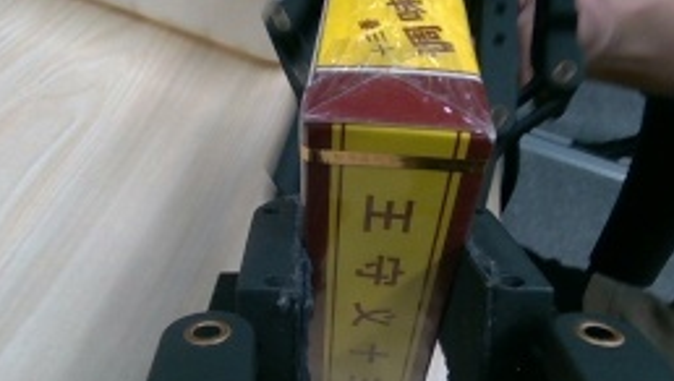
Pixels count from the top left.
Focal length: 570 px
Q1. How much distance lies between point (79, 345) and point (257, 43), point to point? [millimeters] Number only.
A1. 207

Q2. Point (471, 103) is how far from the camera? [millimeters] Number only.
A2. 75

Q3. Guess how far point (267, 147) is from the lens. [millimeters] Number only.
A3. 308

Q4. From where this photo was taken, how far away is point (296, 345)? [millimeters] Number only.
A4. 77

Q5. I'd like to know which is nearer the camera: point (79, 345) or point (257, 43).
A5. point (79, 345)

